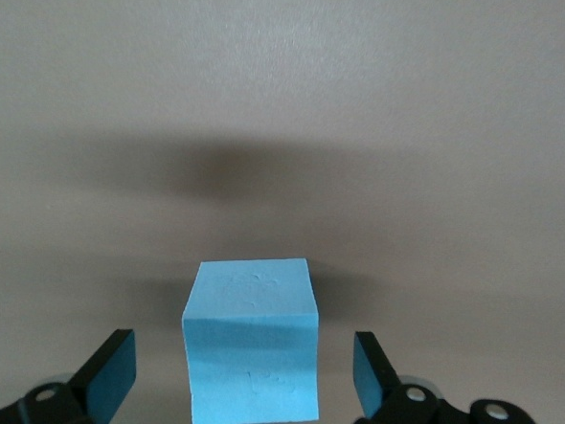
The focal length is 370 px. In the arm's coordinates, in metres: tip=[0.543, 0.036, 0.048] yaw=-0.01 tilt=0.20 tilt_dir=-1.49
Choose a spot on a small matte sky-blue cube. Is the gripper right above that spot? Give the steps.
Small matte sky-blue cube: at (250, 314)
Going straight down, the gripper lands at: (245, 338)
Gap right in the image ≈ 0.002 m
Gap up in the image ≈ 0.010 m
Image right, in the arm's axes = (cos(yaw), sin(yaw)) = (cos(-0.01), sin(-0.01)) = (1.000, -0.010)
Image up, in the arm's axes = (-sin(yaw), cos(yaw)) = (0.010, 1.000)
Move = gap right · image right + gap up · image up = 0.002 · (1.000, -0.010) + 0.010 · (0.010, 1.000) = (0.002, 0.010) m
New position = tip + move = (0.543, 0.036) + (0.002, 0.010) = (0.545, 0.046) m
Distance to move = √(0.002² + 0.010²) = 0.010 m
Lined up (within 0.02 m)? 0.010 < 0.02, so yes
